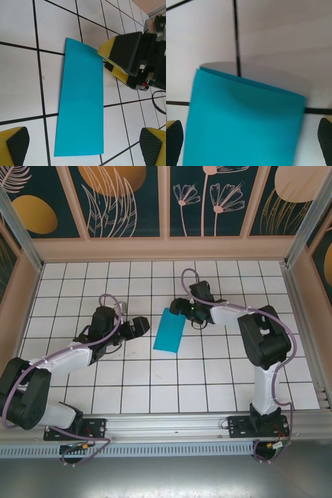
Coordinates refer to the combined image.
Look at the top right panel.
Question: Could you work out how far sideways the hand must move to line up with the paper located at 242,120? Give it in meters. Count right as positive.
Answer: -0.005

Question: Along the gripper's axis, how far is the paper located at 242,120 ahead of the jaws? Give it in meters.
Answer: 0.024

